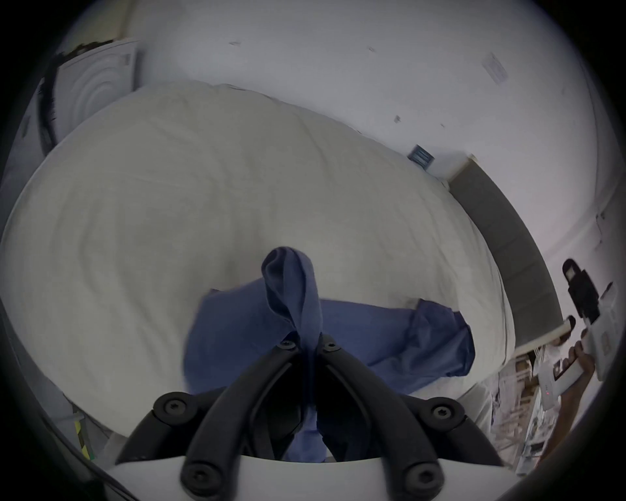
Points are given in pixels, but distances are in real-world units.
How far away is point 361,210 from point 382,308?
0.729 ft

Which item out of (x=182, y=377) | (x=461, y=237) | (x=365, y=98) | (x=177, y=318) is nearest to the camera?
(x=182, y=377)

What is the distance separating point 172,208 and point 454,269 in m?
0.711

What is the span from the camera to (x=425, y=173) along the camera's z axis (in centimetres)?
95.5

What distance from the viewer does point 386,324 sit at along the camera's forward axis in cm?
26.6

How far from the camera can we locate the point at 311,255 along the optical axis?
0.285 meters

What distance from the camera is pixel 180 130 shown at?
0.306m

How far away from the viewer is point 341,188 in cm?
41.9

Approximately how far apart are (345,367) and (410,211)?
1.862 feet

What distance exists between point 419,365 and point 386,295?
13.8 centimetres

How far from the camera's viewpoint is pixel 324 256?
295 mm

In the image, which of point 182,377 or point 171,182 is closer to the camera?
point 182,377

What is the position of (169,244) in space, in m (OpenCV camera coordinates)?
(-0.192, -0.010, 0.199)

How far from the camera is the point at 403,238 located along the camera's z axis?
42.5 cm

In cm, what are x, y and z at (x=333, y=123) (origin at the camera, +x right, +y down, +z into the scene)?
(9.6, -60.1, 73.3)

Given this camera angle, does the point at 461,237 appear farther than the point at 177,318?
Yes

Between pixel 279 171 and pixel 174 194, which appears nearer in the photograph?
pixel 174 194

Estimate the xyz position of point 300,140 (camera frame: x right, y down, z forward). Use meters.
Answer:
(-0.036, -0.327, 0.481)

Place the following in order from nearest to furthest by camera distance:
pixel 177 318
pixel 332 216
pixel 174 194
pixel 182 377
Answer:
pixel 182 377 → pixel 177 318 → pixel 174 194 → pixel 332 216

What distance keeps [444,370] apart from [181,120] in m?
0.807

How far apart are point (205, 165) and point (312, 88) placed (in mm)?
825

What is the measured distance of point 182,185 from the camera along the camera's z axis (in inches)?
9.77

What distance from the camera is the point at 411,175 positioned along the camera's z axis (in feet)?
2.486
